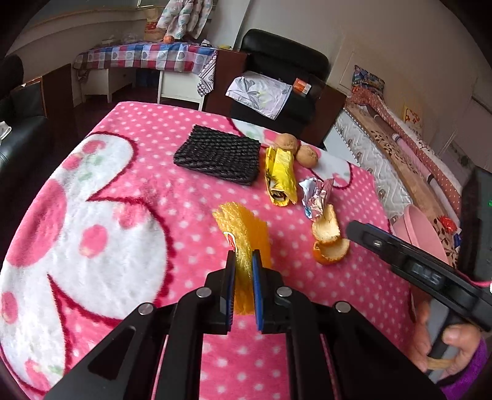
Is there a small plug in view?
no

Tell me how far into the scene the yellow wrapper sits, measured from the camera. In cm, please. Round it. Say it as you would aloud.
twenty-one centimetres

